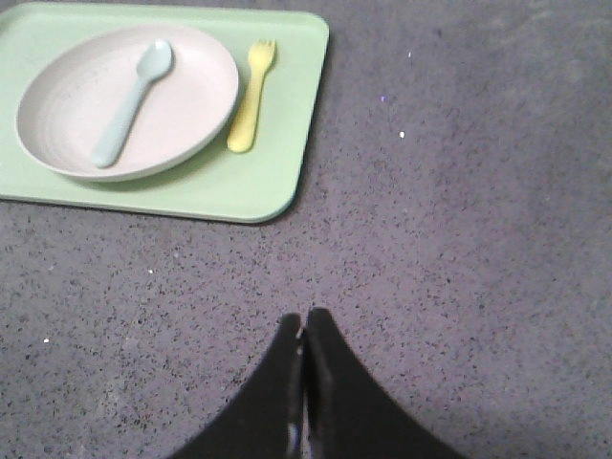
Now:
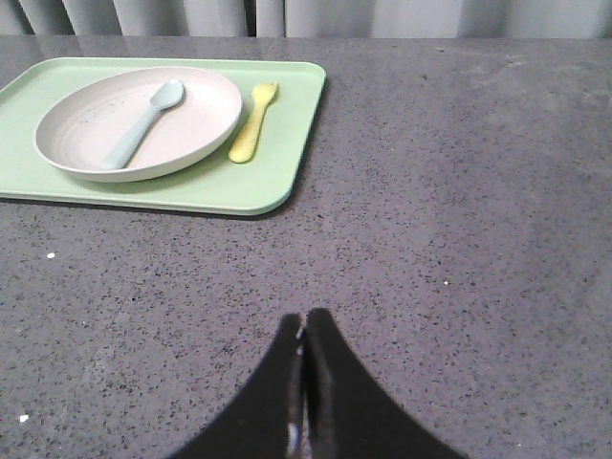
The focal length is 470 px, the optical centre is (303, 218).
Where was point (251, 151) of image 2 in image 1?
[250, 138]
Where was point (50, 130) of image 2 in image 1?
[31, 113]
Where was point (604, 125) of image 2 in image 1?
out of view
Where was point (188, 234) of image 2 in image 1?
[190, 243]
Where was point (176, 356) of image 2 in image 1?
[186, 388]
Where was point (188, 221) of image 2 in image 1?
[189, 226]
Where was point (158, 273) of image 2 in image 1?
[162, 291]
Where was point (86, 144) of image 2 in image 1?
[72, 128]
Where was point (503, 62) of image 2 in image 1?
[526, 13]
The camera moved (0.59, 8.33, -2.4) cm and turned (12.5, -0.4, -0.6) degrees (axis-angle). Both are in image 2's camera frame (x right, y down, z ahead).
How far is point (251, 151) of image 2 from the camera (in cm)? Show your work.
In image 1: (250, 138)
Lens distortion: small
With the camera's turn undone = (250, 138) rotated by (-12.5, 0.4, 0.6) degrees = (254, 241)
Parallax in y = 241 - 151 = 90 px
Pixels from centre = 241 - 218 = 23 px
Depth = (focal length * move down - pixels from centre * move ahead) / parallax = (470 * 8.33 - 23 * (-2.4)) / 90 = (3915.1 - (-55.2)) / 90 = 3970.3 / 90 = 44.1 cm
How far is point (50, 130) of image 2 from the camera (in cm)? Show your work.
In image 1: (31, 113)
Lens distortion: small
With the camera's turn undone = (31, 113) rotated by (-12.5, 0.4, 0.6) degrees = (43, 215)
Parallax in y = 215 - 130 = 85 px
Pixels from centre = 215 - 218 = -3 px
Depth = (focal length * move down - pixels from centre * move ahead) / parallax = (470 * 8.33 - (-3) * (-2.4)) / 85 = (3915.1 - 7.2) / 85 = 3907.9 / 85 = 46.0 cm
